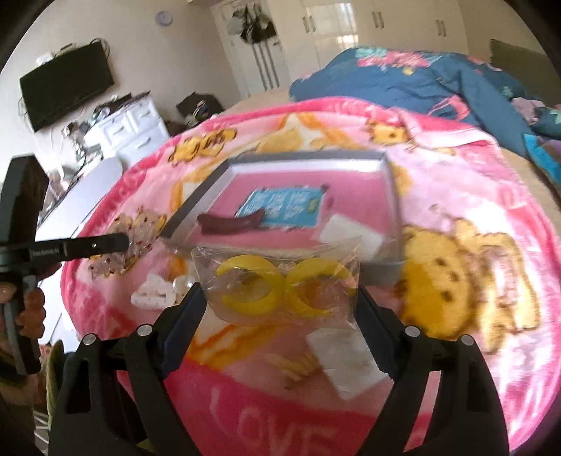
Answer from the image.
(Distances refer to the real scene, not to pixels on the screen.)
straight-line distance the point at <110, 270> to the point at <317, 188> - 12.0 inches
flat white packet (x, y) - <345, 361>
